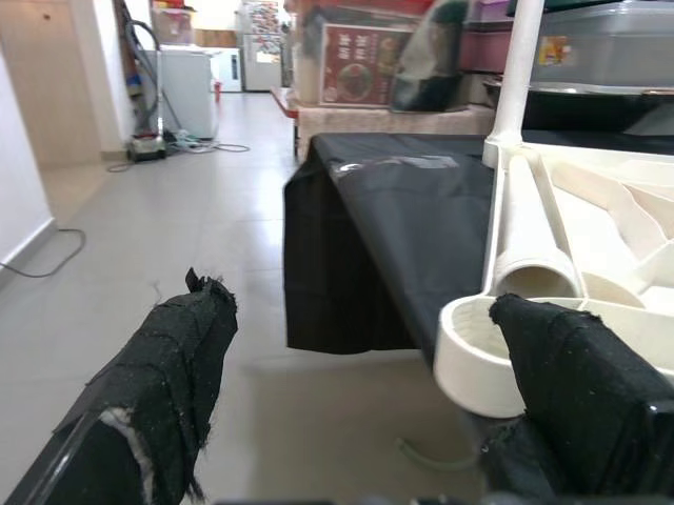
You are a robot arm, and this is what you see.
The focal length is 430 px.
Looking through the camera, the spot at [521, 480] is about 8 centimetres away.
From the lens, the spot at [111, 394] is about 6 centimetres away.
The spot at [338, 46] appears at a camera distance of 95 centimetres.
